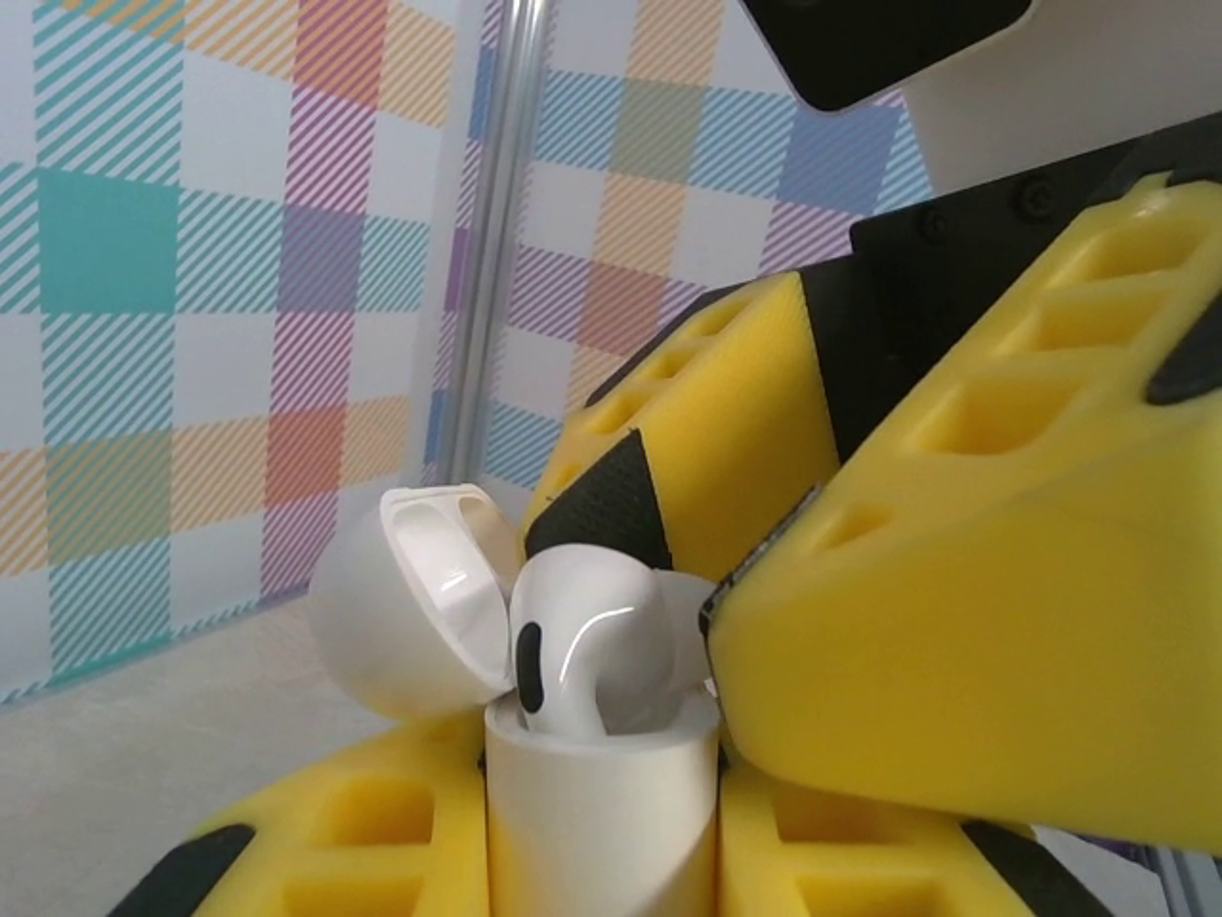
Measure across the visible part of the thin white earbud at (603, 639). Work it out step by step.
Real span ~ 1.5 cm
Endpoints: (512, 648), (673, 633)
Span in pixels = sqrt((673 - 512)**2 + (648 - 633)**2) = 162 px
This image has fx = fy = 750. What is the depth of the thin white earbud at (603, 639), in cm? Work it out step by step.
Depth = focal length * real span / span in pixels = 750 * 1.5 / 162 = 6.9 cm
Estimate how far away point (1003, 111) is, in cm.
11.1
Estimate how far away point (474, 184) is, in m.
0.781
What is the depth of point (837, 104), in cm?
11.7
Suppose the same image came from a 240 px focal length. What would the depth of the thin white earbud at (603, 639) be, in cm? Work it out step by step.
Depth = focal length * real span / span in pixels = 240 * 1.5 / 162 = 2.2 cm
